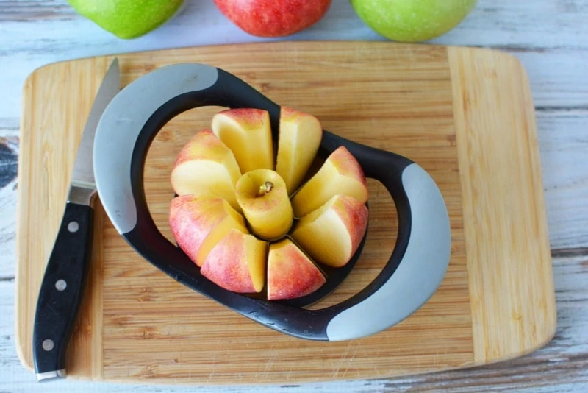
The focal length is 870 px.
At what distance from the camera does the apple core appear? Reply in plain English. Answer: From the viewpoint of this photo, the apple core is 0.432 metres away.
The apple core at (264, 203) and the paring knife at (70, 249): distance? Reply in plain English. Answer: The estimated distance from the paring knife at (70, 249) to the apple core at (264, 203) is 0.129 metres.
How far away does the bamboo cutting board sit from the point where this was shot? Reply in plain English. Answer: Measured from the camera, the bamboo cutting board is 0.527 metres away.
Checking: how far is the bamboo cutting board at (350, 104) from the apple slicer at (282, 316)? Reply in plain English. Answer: In the real scene, the bamboo cutting board at (350, 104) and the apple slicer at (282, 316) are separated by 0.151 metres, point to point.
